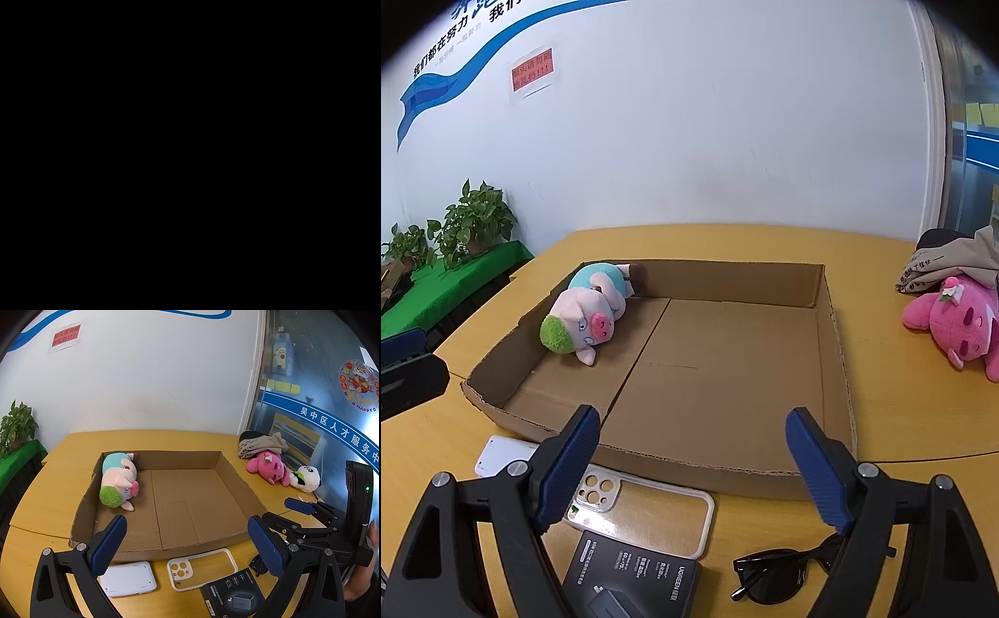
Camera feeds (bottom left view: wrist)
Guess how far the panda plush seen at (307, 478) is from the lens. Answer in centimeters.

53.3 cm or so.

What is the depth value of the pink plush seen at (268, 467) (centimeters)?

It's roughly 56.5 cm from the lens.

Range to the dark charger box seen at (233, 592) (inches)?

The dark charger box seen at (233, 592) sits about 7.4 in away.

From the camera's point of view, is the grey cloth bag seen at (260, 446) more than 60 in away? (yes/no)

no

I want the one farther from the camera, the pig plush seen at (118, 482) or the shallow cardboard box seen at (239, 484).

The farther one is the shallow cardboard box.

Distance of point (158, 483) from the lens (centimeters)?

It's roughly 47.3 cm from the lens.

